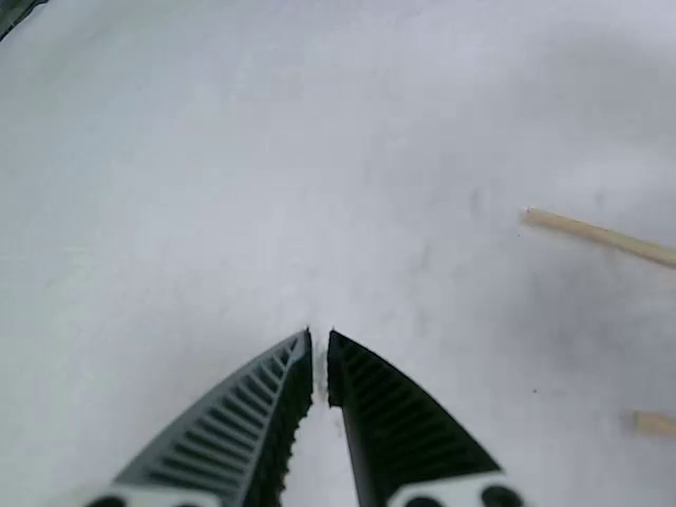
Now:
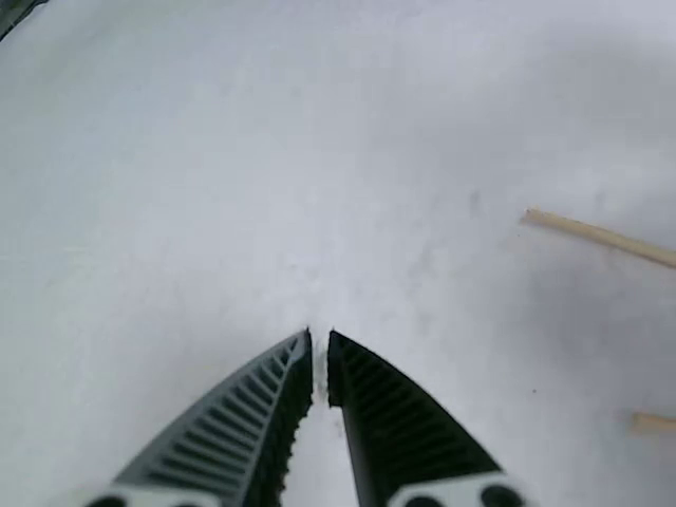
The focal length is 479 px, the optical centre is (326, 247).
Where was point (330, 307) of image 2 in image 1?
[328, 308]
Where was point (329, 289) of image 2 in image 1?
[328, 290]
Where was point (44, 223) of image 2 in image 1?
[44, 223]
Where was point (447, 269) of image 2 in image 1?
[446, 270]
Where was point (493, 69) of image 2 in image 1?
[493, 68]
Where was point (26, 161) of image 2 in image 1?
[27, 161]
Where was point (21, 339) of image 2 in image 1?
[21, 339]
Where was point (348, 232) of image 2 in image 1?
[347, 233]
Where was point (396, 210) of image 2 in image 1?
[396, 210]
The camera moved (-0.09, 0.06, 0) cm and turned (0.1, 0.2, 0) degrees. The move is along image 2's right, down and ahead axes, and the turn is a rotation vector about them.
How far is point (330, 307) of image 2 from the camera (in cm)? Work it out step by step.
Match in image 1: (328, 308)
Lens distortion: small
Without the rotation = (328, 308) rotated by (-0.1, -0.2, 0) degrees = (326, 309)
Parallax in x = 326 - 330 = -4 px, too small to triangulate
Depth by eye ≈ 20.7 cm
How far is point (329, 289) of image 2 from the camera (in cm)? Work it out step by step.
Match in image 1: (328, 290)
Lens distortion: small
Without the rotation = (328, 290) rotated by (-0.1, -0.2, 0) degrees = (326, 291)
Parallax in x = 326 - 329 = -3 px, too small to triangulate
Depth by eye ≈ 21.1 cm
